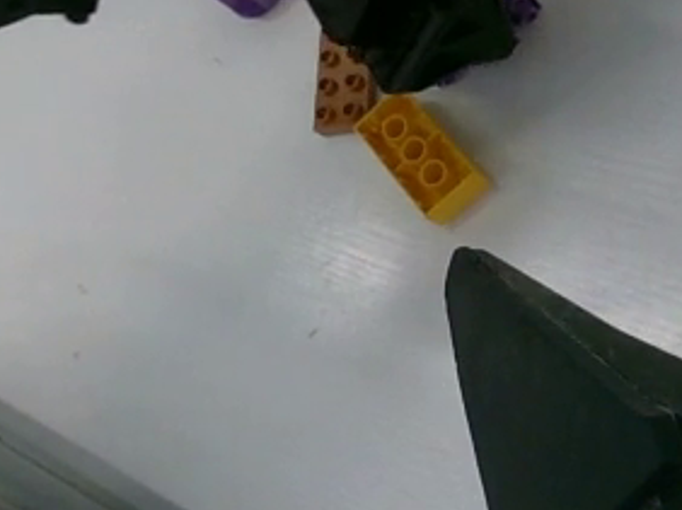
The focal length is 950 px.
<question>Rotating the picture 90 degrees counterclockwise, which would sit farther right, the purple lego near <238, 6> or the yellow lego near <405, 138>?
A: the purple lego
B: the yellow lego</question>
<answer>B</answer>
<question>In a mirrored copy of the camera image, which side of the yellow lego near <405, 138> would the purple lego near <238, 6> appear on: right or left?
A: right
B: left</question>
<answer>A</answer>
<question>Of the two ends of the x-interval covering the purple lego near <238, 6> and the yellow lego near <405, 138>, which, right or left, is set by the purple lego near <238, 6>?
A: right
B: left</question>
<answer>B</answer>
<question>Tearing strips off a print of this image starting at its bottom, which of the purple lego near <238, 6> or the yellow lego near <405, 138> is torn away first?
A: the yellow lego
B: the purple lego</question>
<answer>A</answer>
